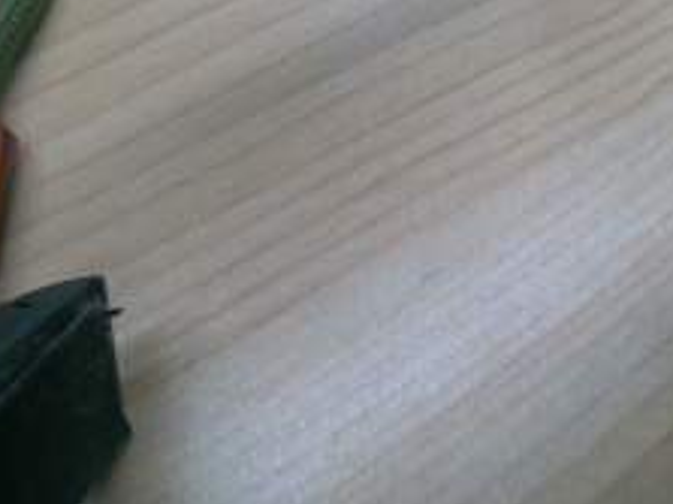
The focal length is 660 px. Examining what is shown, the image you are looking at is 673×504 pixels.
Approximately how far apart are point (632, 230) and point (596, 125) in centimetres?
2.2

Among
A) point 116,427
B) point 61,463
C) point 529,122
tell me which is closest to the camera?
point 61,463

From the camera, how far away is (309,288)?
4.17 inches

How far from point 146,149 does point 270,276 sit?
0.035 metres

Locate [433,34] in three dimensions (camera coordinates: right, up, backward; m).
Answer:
(0.019, 0.043, -0.129)

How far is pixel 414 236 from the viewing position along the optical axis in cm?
10.9

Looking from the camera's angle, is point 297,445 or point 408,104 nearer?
point 297,445

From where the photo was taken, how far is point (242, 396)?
0.323 feet

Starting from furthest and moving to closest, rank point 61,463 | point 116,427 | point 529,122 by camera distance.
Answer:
point 529,122 → point 116,427 → point 61,463

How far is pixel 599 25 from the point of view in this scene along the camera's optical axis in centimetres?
12.9

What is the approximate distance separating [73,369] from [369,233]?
52mm

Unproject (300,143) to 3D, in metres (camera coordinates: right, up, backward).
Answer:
(-0.006, 0.020, -0.119)

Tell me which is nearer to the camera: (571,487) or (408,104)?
(571,487)

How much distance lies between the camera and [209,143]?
0.119m

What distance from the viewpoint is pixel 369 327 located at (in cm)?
10.2

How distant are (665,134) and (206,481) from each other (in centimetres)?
9.8

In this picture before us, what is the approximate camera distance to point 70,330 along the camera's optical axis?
7.4 cm

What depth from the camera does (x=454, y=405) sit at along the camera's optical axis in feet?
0.316

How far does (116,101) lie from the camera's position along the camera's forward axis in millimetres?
124

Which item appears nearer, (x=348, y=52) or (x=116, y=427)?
(x=116, y=427)

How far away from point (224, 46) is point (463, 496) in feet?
0.305

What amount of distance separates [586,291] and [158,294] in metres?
0.069

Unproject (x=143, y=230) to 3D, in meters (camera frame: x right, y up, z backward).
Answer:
(-0.032, 0.004, -0.112)
